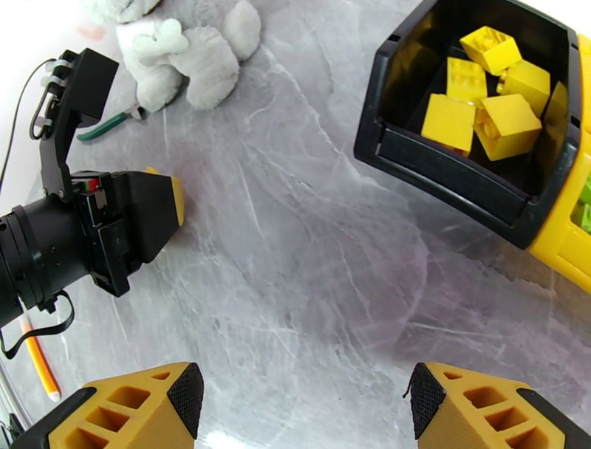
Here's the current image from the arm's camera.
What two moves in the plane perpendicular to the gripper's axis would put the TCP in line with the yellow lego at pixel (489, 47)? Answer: Right 0.140 meters; up 0.127 meters
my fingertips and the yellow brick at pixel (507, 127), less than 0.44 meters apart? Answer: Yes
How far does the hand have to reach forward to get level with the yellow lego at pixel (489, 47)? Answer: Approximately 0.157 meters
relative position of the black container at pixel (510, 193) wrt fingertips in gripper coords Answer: Right 0.106 meters; up 0.038 meters; forward 0.070 meters
